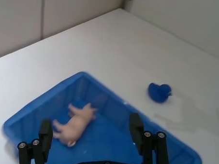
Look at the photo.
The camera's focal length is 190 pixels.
How wide is the blue toy at [159, 92] from the gripper's point of view in mm? Tell me briefly.
Somewhere near 49 mm.
Camera-wise, the blue toy at [159, 92] or the box at [98, 95], which is closer? Answer in a sentence.
The closer one is the box.
